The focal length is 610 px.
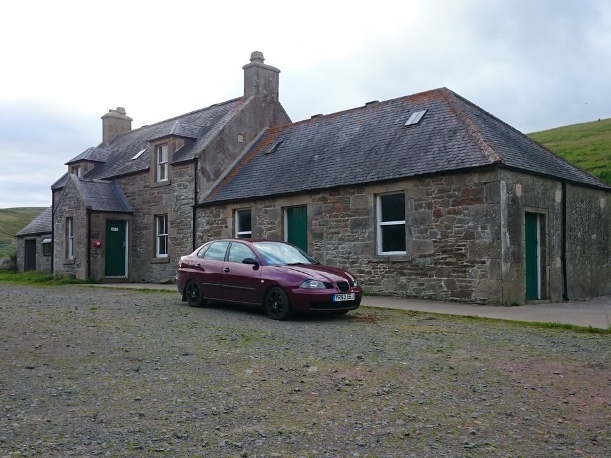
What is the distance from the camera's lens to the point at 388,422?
4987 mm

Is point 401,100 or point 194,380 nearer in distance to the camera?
point 194,380

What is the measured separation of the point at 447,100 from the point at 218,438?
15045mm

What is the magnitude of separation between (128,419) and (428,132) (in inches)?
530

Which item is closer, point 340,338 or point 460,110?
point 340,338

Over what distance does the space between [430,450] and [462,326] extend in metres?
6.39

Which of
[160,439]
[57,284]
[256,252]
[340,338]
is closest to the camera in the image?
[160,439]

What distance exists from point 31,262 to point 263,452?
30.3 m

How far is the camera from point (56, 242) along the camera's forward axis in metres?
24.5

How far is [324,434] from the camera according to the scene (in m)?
4.67

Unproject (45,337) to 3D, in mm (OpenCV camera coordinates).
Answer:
(-3653, 1525, 8462)

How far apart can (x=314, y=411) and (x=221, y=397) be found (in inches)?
35.7

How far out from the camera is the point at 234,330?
948 centimetres

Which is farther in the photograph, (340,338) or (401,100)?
(401,100)

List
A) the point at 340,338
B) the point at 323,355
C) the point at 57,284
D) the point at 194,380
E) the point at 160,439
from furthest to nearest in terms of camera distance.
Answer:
1. the point at 57,284
2. the point at 340,338
3. the point at 323,355
4. the point at 194,380
5. the point at 160,439

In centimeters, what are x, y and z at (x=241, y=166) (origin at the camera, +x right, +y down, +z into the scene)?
(-233, -228, 2222)

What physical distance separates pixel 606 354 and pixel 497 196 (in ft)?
21.5

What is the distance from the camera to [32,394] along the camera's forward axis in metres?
5.58

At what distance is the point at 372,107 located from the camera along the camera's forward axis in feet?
66.4

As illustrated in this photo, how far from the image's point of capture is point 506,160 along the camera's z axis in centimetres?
1438

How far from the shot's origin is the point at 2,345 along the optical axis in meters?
7.84

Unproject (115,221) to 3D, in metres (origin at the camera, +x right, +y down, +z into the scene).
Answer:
(-7.50, -0.32, 23.92)

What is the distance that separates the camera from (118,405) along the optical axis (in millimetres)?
5297
